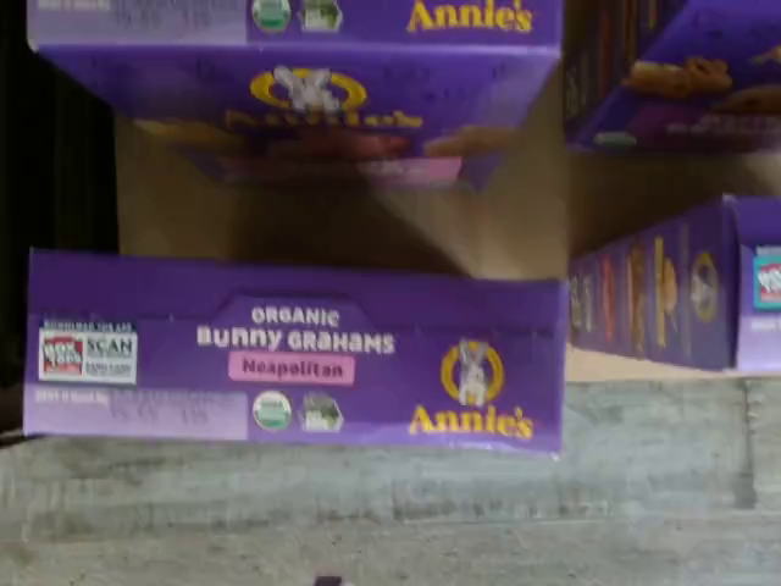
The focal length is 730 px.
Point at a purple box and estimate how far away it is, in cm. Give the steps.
Pixel: (148, 347)
Edges: (28, 342), (563, 372)
Apparent size = sqrt((563 - 28)^2 + (372 - 342)^2) = 536 px
True size: about 13.5 cm
Distance = focal length * true size / apparent size = 730 * 13.5 / 536 = 18.4 cm
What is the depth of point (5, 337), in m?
0.31
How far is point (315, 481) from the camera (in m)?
0.46
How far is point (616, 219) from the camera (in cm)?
38.4
